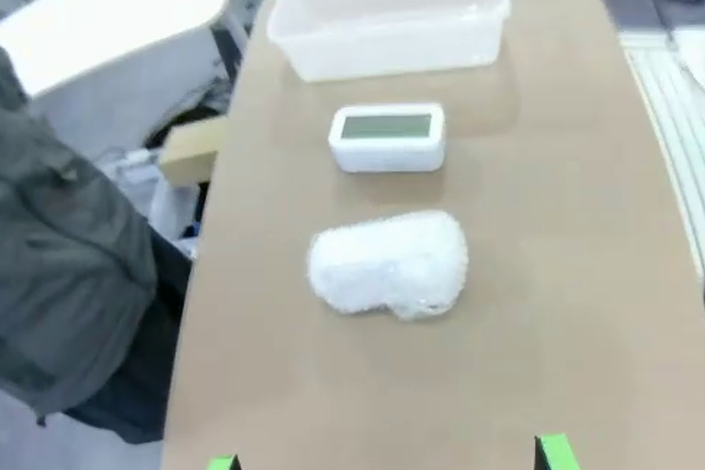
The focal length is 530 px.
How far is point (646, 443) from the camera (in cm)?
45.9
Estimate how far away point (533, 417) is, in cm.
49.1
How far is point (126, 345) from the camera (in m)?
0.65
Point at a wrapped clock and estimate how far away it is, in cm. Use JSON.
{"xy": [390, 263], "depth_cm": 49.3}
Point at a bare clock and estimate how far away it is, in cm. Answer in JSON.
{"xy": [388, 135], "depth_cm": 60.0}
